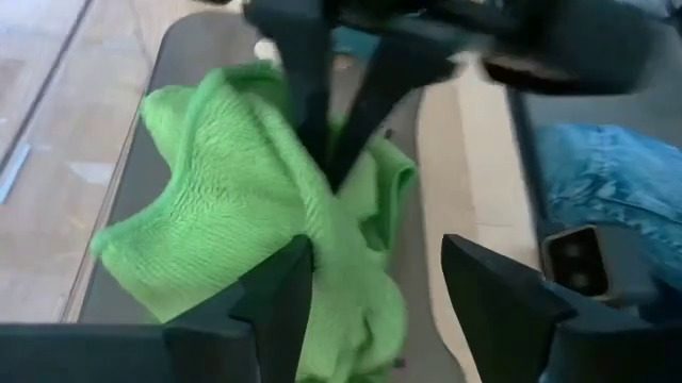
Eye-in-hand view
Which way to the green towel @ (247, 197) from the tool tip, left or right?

Pretty sure it's left.

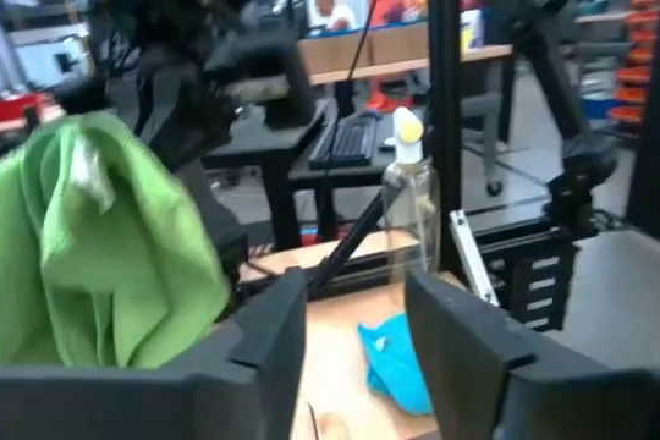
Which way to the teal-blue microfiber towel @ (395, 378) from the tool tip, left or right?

Pretty sure it's right.

